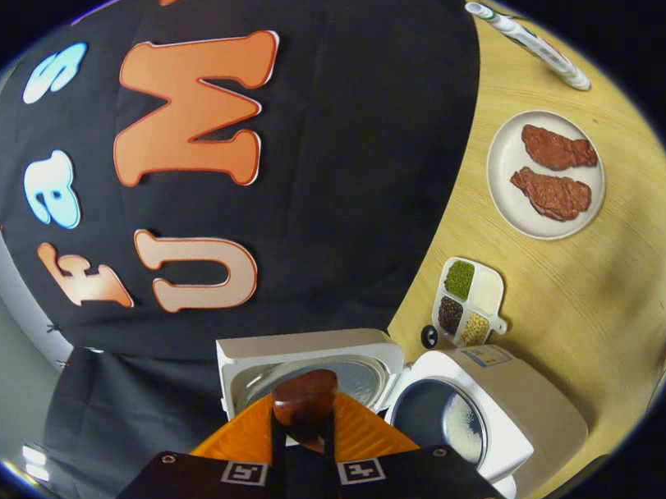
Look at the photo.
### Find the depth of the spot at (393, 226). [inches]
23.6

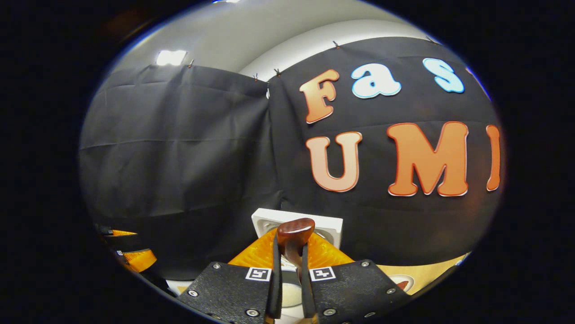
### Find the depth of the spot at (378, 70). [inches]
15.7

